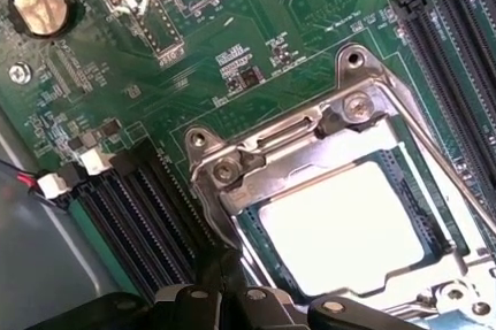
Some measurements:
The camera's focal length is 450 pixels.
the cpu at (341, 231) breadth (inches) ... 1.7
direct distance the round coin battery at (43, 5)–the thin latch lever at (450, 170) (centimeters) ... 13.6
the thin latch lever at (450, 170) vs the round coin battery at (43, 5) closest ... thin latch lever
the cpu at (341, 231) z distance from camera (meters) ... 0.148
